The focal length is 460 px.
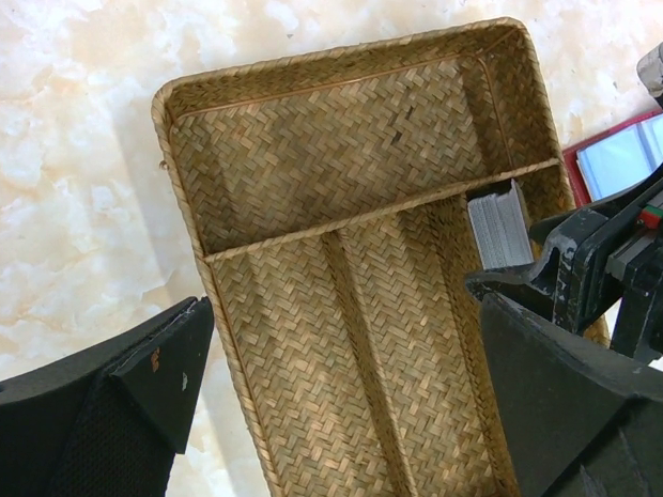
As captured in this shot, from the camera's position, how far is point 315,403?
13.31 inches

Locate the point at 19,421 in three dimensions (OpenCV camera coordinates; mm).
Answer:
(-42, 24, 63)

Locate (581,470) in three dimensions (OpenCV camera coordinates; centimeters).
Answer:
(4.7, 4.2, 8.5)

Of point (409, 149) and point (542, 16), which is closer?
point (409, 149)

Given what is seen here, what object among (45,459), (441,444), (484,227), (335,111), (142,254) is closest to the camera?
(45,459)

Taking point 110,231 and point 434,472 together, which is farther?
point 434,472

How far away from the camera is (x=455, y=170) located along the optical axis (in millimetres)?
361

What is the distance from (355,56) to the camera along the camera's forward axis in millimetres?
293

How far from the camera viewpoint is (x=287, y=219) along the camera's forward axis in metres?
0.333

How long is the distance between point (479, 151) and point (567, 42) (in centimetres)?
13.0

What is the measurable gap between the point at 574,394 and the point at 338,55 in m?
0.247

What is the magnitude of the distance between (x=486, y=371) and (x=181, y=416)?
28.5cm

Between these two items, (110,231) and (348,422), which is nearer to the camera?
(110,231)

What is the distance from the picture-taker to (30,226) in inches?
11.74

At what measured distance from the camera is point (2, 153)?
0.295 metres

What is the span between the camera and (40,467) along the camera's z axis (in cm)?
6.8

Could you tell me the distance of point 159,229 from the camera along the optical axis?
31.5 centimetres

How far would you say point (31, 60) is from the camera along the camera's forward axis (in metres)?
0.298

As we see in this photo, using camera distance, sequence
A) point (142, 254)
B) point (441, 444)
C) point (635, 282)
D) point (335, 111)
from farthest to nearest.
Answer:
1. point (441, 444)
2. point (335, 111)
3. point (142, 254)
4. point (635, 282)

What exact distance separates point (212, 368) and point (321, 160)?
0.166m

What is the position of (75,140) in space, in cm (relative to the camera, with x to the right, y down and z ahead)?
(-16.7, -7.1, 30.3)

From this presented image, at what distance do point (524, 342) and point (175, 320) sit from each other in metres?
0.088

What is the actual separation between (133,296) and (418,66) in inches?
10.49
